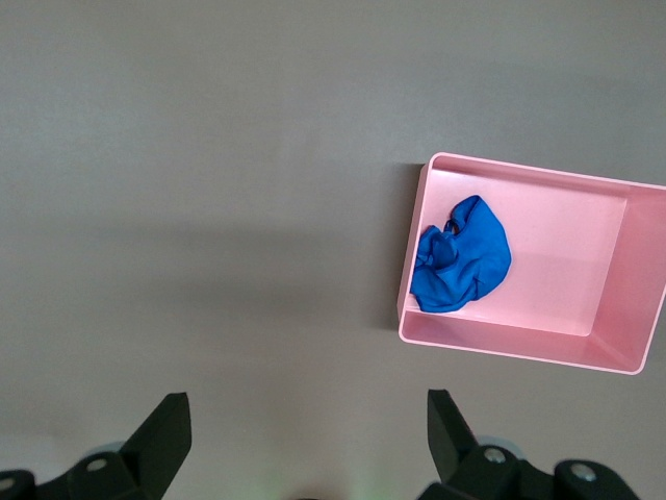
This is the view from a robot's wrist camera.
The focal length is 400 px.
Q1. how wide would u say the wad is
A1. 6.3 inches

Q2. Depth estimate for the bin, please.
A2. 23.6 inches

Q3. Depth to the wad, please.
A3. 22.7 inches

